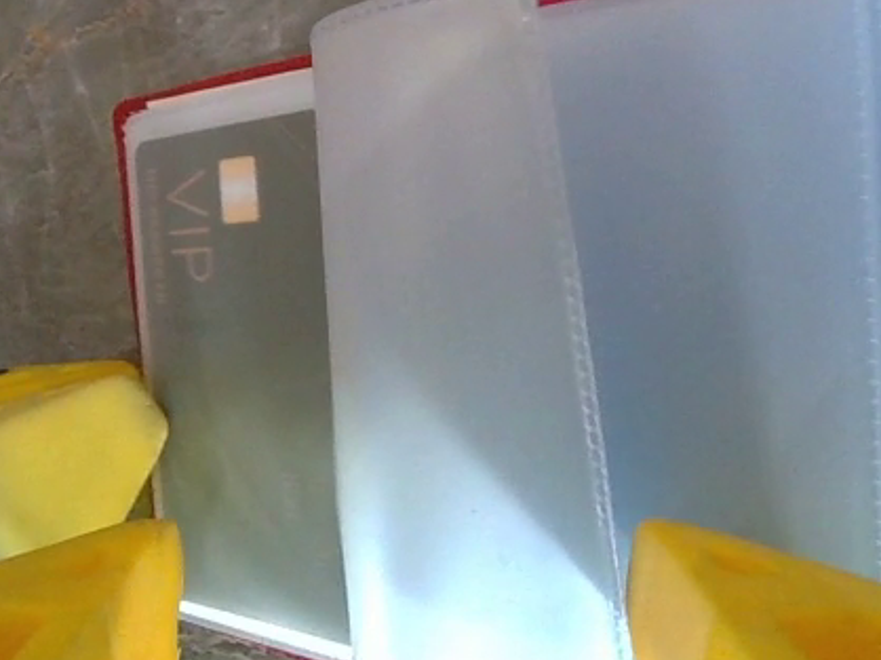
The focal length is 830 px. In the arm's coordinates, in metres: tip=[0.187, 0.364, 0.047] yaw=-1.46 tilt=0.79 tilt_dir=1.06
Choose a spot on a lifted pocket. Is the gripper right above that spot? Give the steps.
Lifted pocket: pixel (449, 363)
Going straight down, the gripper lands at: (435, 547)
Gap right in the picture ≈ 0.002 m
Gap up in the picture ≈ 0.022 m
Picture right, in the arm's axes = (cos(yaw), sin(yaw)) = (cos(-1.46), sin(-1.46)) = (0.111, -0.994)
Picture up, in the arm's axes = (-sin(yaw), cos(yaw)) = (0.994, 0.111)
Move = gap right × picture right + gap up × picture up = 0.002 × (0.111, -0.994) + 0.022 × (0.994, 0.111) = (0.022, 0.000) m
Target = tip + move = (0.187, 0.364) + (0.022, 0.000) = (0.209, 0.364) m
Length of the move = √(0.022² + 0.000²) = 0.022 m
Lined up (within 0.02 m)? 0.022 ≥ 0.02, so no
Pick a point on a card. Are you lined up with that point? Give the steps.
Card: pixel (251, 386)
Going straight down, the gripper lands at: (435, 547)
Gap right in the picture ≈ -0.050 m
Gap up in the picture ≈ 0.011 m
Picture right, in the arm's axes = (cos(yaw), sin(yaw)) = (cos(-1.46), sin(-1.46)) = (0.111, -0.994)
Picture up, in the arm's axes = (-sin(yaw), cos(yaw)) = (0.994, 0.111)
Move = gap right × picture right + gap up × picture up = -0.050 × (0.111, -0.994) + 0.011 × (0.994, 0.111) = (0.005, 0.051) m
Target = tip + move = (0.187, 0.364) + (0.005, 0.051) = (0.192, 0.415) m
Length of the move = √(0.005² + 0.051²) = 0.051 m
Lined up (within 0.02 m)? 0.051 ≥ 0.02, so no
